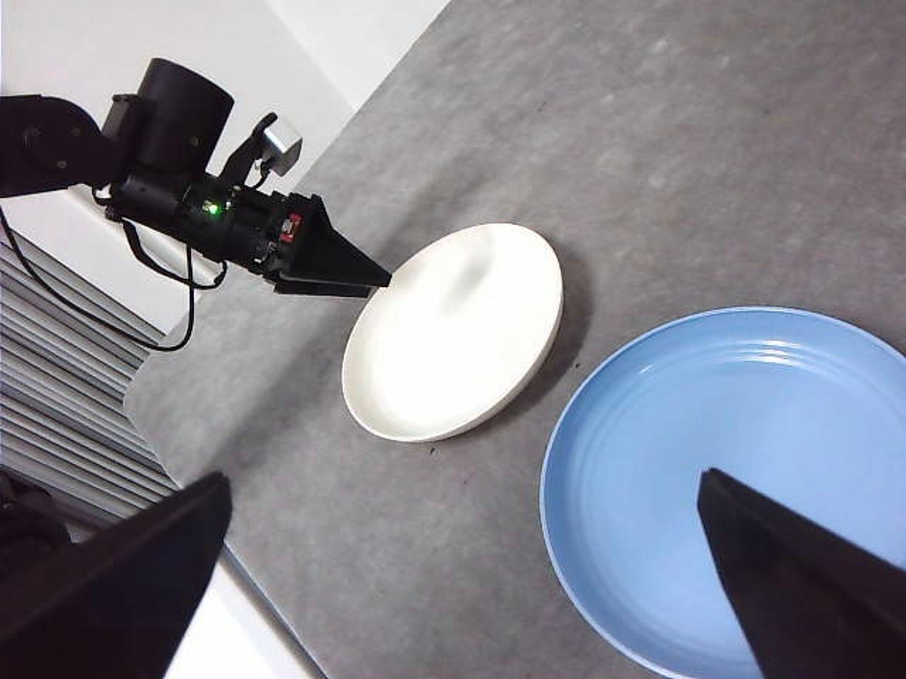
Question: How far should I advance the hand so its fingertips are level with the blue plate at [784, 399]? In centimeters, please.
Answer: 20.2 centimeters.

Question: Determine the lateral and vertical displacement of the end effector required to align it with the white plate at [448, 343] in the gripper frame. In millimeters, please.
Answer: Left by 13 millimeters, then down by 118 millimeters.

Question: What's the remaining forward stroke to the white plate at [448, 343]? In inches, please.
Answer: 14.7 inches.

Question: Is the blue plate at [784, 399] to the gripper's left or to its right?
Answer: Right.

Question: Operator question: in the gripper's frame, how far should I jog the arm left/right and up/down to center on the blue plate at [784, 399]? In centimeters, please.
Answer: Right by 17.0 centimeters, then down by 8.2 centimeters.

